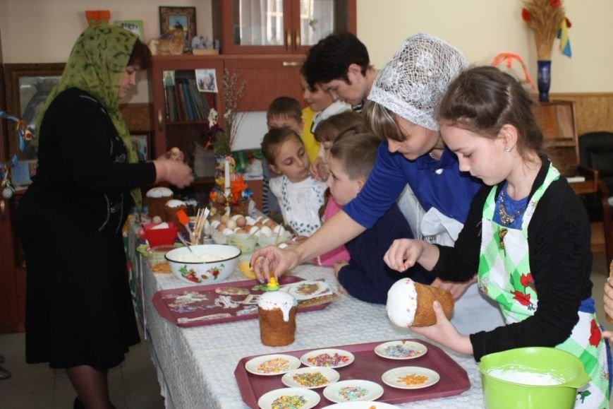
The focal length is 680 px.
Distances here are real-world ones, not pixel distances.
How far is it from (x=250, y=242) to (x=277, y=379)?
1.19 metres

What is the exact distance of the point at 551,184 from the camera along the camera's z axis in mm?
1292

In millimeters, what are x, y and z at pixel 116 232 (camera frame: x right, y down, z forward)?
(-723, 104, 2586)

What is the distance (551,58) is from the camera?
5.67 meters

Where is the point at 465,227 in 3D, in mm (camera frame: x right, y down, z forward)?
(360, 51, 1547)

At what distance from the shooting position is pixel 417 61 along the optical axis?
5.31 ft

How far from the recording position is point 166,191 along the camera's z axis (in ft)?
10.6

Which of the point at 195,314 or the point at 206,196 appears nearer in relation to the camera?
the point at 195,314

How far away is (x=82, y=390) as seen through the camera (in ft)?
8.28

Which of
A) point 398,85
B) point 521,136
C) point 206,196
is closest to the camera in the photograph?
point 521,136

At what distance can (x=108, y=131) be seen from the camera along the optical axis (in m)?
2.49

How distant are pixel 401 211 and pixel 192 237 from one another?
2.87 ft

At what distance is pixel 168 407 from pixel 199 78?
2849mm

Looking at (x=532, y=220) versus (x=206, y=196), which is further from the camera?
(x=206, y=196)

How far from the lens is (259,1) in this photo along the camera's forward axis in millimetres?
4637

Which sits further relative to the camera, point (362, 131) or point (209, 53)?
point (209, 53)

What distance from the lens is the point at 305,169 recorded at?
10.4 ft

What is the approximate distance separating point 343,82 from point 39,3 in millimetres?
2929

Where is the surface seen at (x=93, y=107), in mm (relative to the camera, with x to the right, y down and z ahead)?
(-756, -343, 2418)

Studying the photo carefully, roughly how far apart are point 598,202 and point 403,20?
2053 millimetres

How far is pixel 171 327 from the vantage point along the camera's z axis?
1.89 m

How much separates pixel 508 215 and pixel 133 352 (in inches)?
112

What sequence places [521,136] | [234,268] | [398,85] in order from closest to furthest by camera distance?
[521,136], [398,85], [234,268]
